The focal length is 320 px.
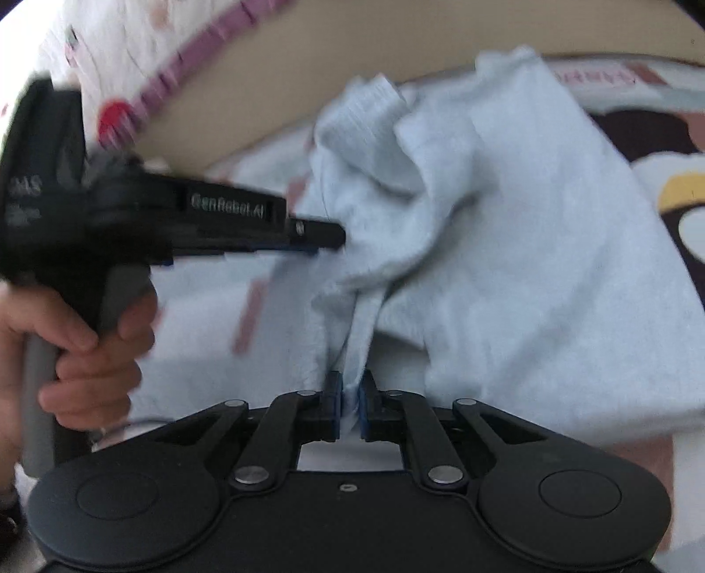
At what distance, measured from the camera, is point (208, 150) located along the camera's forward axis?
1.628ft

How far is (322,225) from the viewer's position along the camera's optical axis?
183mm

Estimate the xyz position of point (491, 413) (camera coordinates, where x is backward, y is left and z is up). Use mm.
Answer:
(-82, -41, -30)

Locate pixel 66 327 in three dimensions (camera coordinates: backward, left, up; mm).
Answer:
(-109, 126, -9)

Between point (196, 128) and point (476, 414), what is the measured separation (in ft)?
1.891

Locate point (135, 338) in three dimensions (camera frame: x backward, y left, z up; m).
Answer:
(-0.150, 0.112, -0.017)

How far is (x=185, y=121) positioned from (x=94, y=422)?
0.503m

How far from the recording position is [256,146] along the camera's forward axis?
1.600 ft

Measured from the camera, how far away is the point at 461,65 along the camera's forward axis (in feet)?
1.079

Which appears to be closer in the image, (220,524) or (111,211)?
(220,524)

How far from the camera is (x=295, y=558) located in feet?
0.123

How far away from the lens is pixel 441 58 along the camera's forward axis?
0.329 metres

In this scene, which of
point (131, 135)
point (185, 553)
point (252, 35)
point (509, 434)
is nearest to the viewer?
point (185, 553)

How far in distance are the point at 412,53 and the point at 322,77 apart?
0.129m

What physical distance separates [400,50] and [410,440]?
455mm

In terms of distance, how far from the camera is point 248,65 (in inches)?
14.13

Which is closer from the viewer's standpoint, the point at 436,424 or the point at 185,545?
the point at 185,545

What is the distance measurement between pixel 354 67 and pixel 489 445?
463mm

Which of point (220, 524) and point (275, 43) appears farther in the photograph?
point (275, 43)

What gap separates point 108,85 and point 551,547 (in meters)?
0.703

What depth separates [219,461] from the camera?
65mm

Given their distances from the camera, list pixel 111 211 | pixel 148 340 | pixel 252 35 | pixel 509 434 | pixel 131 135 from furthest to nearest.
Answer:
pixel 131 135
pixel 252 35
pixel 148 340
pixel 111 211
pixel 509 434

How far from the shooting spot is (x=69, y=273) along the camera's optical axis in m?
0.110
